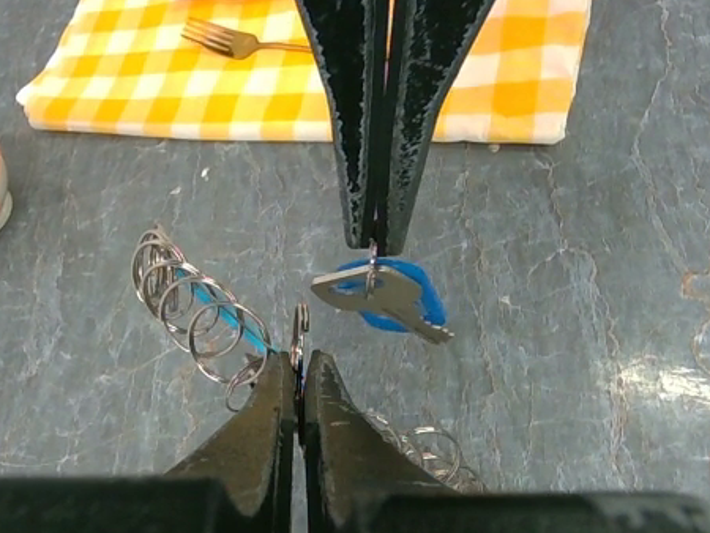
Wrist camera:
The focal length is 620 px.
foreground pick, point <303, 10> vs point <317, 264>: point <303, 10>
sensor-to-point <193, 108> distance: 461 mm
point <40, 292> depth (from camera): 450 mm
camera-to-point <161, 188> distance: 451 mm
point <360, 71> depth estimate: 100 mm
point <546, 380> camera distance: 319 mm
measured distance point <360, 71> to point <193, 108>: 391 mm
